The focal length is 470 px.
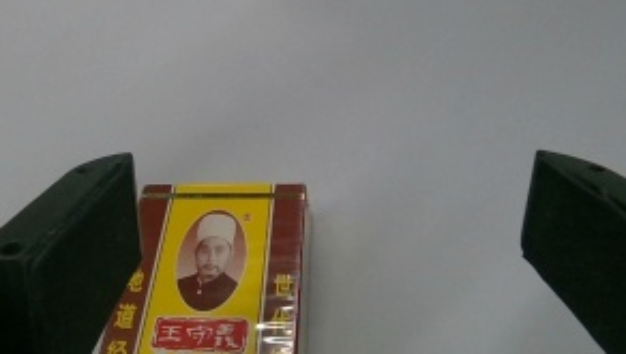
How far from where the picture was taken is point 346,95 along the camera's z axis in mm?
206

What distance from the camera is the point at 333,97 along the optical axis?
0.677ft

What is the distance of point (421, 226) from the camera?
173mm

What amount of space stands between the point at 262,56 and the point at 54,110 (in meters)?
0.105

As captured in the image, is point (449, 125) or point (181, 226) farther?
point (449, 125)

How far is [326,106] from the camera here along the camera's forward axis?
0.204 metres

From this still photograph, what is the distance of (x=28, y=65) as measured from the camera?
0.771ft

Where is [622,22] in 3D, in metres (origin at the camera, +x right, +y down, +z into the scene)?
(0.139, -0.070, 0.214)

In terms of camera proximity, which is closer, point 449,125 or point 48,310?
point 48,310

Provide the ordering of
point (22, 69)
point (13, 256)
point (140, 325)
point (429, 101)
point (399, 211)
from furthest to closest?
point (22, 69) → point (429, 101) → point (399, 211) → point (140, 325) → point (13, 256)

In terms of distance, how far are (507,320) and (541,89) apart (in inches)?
3.93

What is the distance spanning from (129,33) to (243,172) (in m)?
0.114

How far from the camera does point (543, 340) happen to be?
0.496 feet

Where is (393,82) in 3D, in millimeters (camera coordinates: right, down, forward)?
(35, -42, 208)

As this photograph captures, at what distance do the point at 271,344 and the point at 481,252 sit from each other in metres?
0.080

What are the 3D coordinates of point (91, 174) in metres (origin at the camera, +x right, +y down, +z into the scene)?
(-0.041, 0.000, 0.083)

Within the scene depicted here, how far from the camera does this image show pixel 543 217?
9.3 centimetres

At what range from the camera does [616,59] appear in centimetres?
20.4

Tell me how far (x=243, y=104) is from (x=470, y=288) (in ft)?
0.392

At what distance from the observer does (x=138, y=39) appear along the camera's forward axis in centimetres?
23.7

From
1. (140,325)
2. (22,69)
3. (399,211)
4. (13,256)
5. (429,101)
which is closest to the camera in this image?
(13,256)

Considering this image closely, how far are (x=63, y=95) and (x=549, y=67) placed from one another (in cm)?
22.7

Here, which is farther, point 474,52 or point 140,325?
point 474,52
